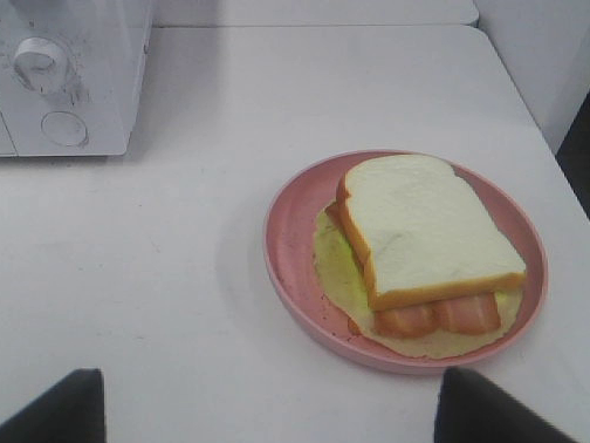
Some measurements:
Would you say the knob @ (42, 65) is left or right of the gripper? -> left
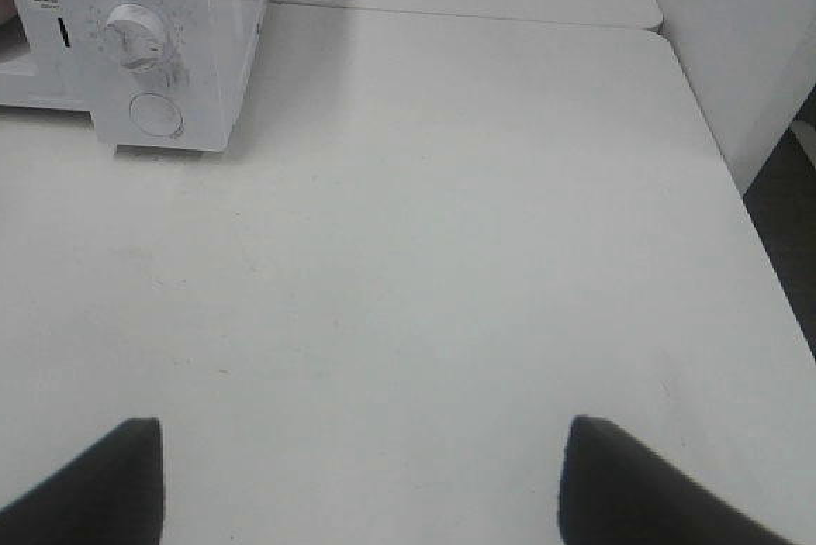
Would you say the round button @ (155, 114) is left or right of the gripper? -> left
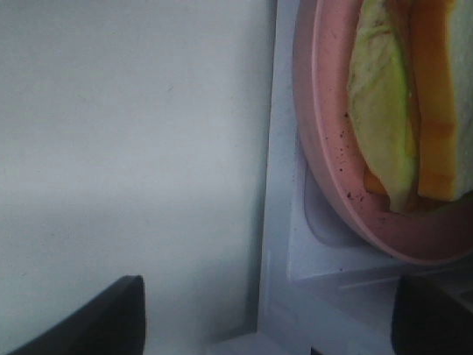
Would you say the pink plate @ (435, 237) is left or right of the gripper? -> right
